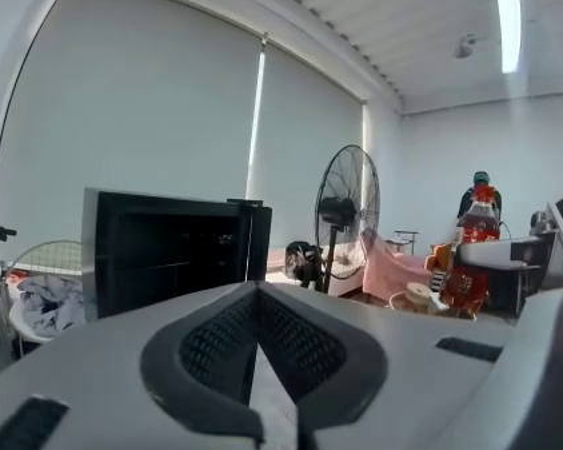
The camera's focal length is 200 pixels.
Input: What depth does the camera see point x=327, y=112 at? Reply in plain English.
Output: Point x=327, y=112 has a depth from the camera of 198.9 centimetres.
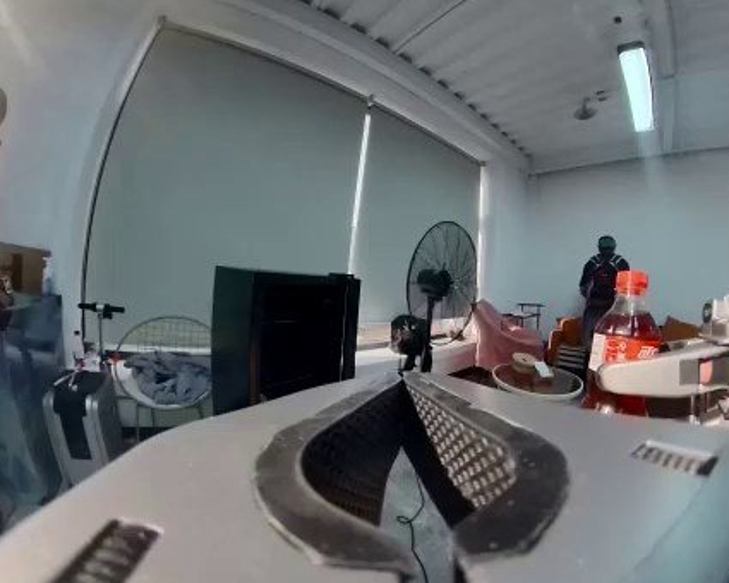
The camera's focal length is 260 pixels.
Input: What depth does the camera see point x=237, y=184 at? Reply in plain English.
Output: Point x=237, y=184 has a depth from the camera of 147.6 centimetres.
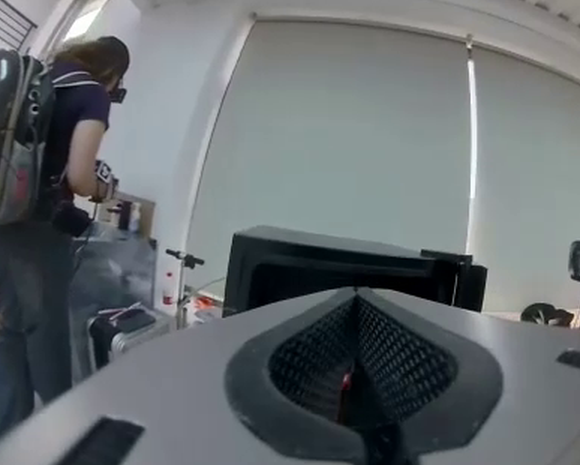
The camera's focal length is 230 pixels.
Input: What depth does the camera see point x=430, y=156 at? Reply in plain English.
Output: Point x=430, y=156 has a depth from the camera of 107.9 centimetres.
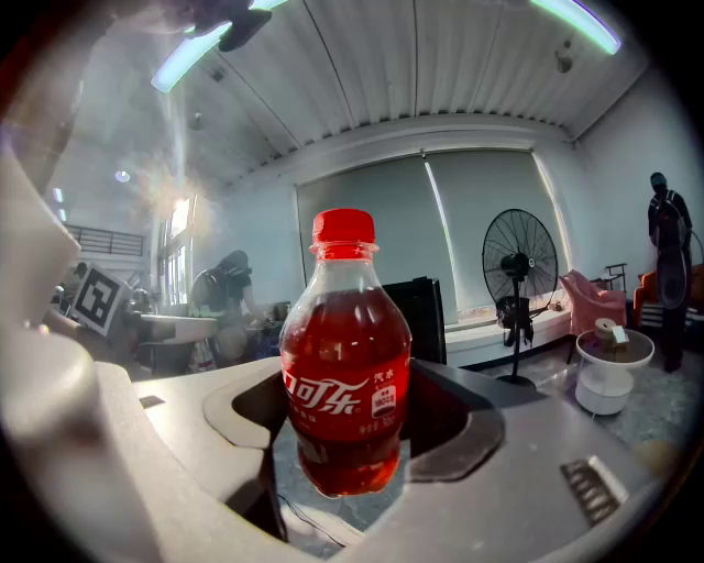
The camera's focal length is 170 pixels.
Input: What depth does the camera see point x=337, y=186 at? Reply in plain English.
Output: Point x=337, y=186 has a depth from the camera of 194.1 centimetres.
